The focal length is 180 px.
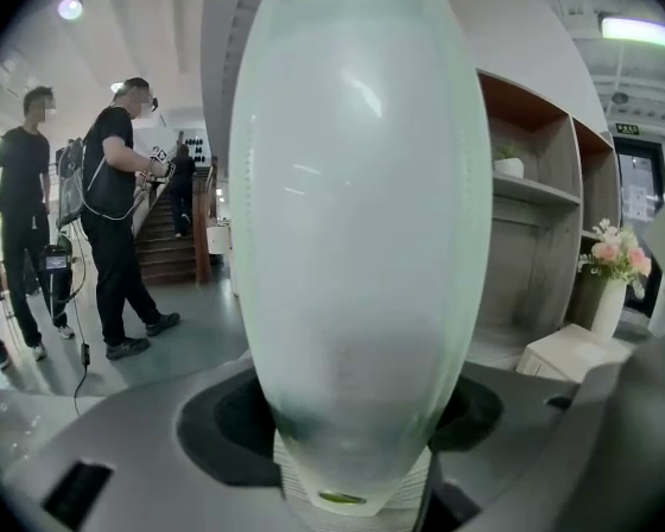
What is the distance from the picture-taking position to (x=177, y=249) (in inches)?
87.71

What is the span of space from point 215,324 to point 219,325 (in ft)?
0.160

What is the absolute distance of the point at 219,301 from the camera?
161.8cm

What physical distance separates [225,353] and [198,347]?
22.3 centimetres

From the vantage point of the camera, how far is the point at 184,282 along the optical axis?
2.042 metres

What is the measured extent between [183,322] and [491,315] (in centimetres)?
190.2

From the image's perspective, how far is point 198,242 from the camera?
1973mm

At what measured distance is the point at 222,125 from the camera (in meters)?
2.265

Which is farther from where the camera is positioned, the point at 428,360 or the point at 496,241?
the point at 496,241

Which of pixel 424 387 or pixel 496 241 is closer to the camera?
pixel 424 387

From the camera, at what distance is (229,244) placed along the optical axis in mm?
1403

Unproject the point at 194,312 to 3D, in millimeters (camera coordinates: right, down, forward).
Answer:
(-1252, 419, 1374)

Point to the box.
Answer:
(572,353)

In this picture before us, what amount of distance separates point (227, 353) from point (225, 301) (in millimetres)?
817

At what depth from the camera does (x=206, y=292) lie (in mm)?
1790

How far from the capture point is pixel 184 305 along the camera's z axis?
1.481 metres

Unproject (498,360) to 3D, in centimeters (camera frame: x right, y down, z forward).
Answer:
(32.3, 18.7, 24.6)
